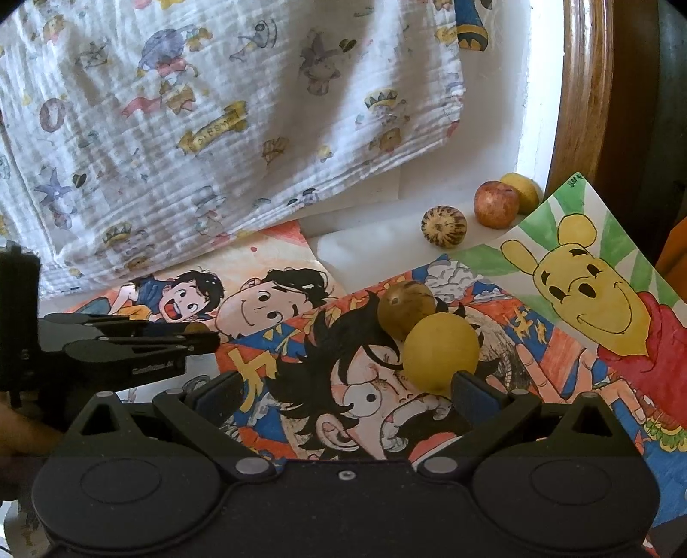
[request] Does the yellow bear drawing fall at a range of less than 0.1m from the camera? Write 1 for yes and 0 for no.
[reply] 0
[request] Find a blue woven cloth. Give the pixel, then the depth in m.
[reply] I don't see any blue woven cloth in this image.
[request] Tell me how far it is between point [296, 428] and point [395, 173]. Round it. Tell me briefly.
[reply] Straight line: 0.31m.
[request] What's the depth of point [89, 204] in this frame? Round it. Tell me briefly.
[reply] It's about 0.23m away.
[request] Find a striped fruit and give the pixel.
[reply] [443, 226]
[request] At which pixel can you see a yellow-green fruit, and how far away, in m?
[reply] [441, 352], 0.20m
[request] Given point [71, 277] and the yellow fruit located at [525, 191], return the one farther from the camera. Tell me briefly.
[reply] The yellow fruit located at [525, 191] is further.
